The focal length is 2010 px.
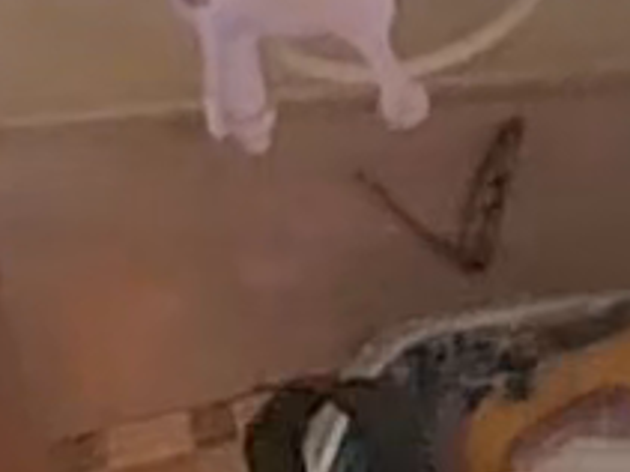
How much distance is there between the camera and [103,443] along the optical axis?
5.690ft

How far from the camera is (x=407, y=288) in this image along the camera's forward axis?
181.5 cm

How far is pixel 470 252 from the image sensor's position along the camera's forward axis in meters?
1.84

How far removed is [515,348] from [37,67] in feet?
1.62

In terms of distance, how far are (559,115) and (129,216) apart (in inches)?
15.14

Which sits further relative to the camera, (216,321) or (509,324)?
(216,321)

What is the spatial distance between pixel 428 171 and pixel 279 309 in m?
0.18

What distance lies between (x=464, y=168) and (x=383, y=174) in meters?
0.07

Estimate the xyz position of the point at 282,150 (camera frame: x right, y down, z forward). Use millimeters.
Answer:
(-28, -73, 1747)

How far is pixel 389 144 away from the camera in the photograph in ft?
5.80

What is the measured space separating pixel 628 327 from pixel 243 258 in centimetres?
48.6

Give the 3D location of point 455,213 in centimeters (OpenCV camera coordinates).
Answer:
(12.4, -2.0, 178.5)

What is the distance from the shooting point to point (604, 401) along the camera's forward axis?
4.516 feet

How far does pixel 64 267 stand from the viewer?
67.15 inches

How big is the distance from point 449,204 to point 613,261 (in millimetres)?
162

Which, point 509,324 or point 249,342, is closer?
point 509,324

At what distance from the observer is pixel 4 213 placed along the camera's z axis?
5.451ft

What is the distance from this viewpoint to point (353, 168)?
5.801 feet

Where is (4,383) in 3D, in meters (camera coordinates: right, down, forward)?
(-0.067, 0.032, 0.440)

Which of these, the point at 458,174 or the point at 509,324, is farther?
the point at 458,174

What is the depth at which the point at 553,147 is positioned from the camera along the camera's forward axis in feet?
5.82
